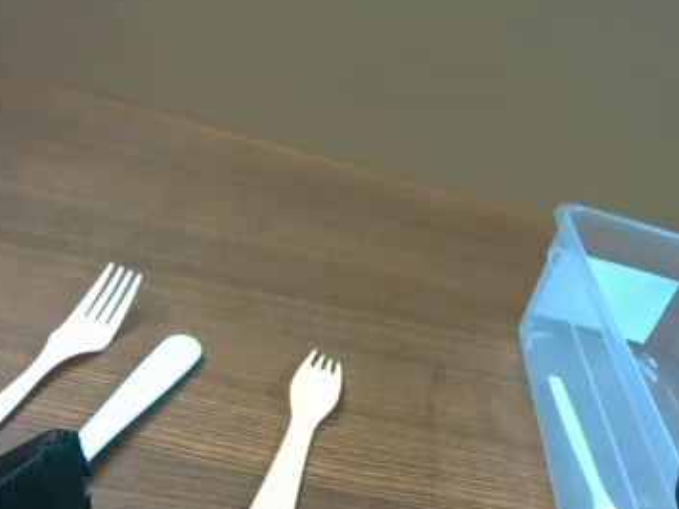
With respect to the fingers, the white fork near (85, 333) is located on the left.
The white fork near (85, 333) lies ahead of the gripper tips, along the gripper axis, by 20.3 cm.
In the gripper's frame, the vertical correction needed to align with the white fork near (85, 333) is 11.7 cm down.
